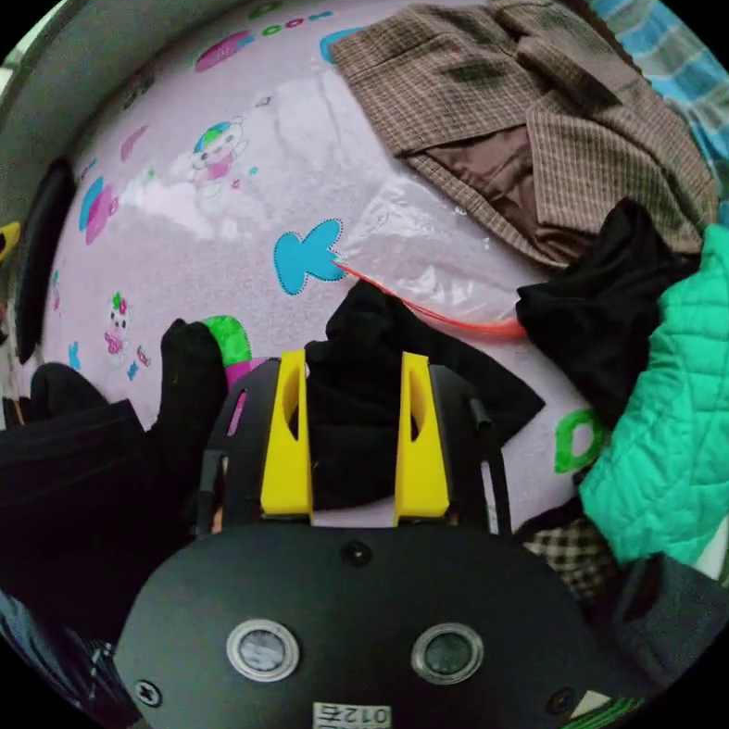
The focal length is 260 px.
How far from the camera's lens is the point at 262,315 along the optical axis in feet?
0.833

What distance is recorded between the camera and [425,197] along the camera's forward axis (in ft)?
0.698

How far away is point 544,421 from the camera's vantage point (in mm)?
222

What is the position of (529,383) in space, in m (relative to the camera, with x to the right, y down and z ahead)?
(0.161, 0.021, 0.224)

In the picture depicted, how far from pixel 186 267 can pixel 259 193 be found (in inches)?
5.05

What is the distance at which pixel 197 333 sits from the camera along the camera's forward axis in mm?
248

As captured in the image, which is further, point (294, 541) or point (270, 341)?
point (270, 341)

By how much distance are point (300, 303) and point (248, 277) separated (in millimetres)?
68

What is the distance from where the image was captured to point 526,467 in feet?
0.759

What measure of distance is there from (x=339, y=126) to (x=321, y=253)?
0.505 ft

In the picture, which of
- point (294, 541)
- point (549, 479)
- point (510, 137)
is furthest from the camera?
point (549, 479)

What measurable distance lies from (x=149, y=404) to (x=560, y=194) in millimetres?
575

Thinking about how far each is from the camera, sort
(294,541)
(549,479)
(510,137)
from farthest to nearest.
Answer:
(549,479)
(510,137)
(294,541)

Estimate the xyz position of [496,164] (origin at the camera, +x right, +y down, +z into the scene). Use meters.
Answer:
(0.130, -0.191, 0.185)

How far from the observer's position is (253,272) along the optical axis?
0.813 feet

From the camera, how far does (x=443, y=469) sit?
7.0cm

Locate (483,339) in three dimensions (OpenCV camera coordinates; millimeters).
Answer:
(111, -22, 227)

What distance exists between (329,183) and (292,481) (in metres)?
0.267

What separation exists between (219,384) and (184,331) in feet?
0.237

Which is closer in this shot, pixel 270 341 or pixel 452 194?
pixel 452 194

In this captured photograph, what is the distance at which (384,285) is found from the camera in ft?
0.761

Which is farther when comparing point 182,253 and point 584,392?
point 182,253

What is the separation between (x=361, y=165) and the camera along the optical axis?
8.46 inches
